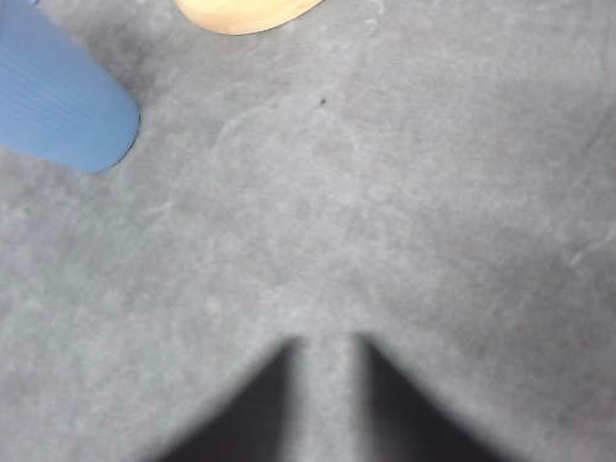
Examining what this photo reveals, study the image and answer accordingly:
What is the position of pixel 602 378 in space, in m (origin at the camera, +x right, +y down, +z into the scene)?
(0.108, 0.054, 0.204)

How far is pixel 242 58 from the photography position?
0.32 m

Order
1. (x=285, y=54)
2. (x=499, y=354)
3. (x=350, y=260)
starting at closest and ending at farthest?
(x=499, y=354) < (x=350, y=260) < (x=285, y=54)

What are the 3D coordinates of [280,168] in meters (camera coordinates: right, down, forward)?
(-0.014, -0.033, 0.291)

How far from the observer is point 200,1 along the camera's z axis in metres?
0.34

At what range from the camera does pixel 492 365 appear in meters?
0.22

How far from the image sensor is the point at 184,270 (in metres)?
0.30

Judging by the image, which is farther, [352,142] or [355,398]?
[352,142]

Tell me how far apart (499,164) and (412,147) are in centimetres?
4.1

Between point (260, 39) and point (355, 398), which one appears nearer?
point (355, 398)

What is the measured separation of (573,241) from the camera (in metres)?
0.22

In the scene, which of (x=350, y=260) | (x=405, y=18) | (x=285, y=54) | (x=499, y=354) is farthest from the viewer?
(x=285, y=54)

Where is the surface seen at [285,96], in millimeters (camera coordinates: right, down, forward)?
(-12, -73, 303)

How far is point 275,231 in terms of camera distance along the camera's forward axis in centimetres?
28.1

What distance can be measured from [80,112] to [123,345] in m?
0.12

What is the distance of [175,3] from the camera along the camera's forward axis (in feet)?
1.19

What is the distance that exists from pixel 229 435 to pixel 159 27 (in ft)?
1.08

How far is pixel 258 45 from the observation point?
32.2cm

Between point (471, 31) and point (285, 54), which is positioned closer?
point (471, 31)

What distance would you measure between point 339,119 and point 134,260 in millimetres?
136

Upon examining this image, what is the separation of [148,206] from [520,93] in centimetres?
20.5

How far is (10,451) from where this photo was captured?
311 millimetres

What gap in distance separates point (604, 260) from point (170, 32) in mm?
280
